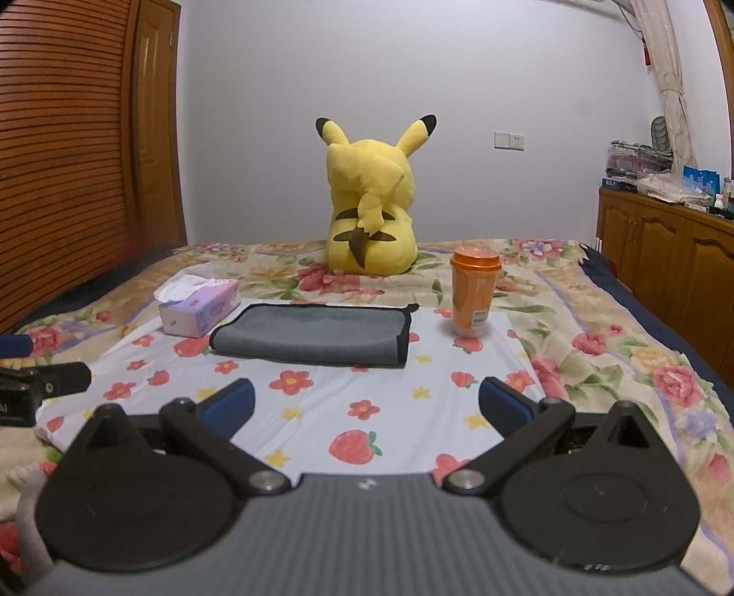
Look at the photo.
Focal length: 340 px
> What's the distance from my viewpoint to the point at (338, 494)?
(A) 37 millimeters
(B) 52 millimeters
B
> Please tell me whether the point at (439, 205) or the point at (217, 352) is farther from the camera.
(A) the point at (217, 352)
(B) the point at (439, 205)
B
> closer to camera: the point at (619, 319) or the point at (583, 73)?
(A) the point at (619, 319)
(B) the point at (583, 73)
A
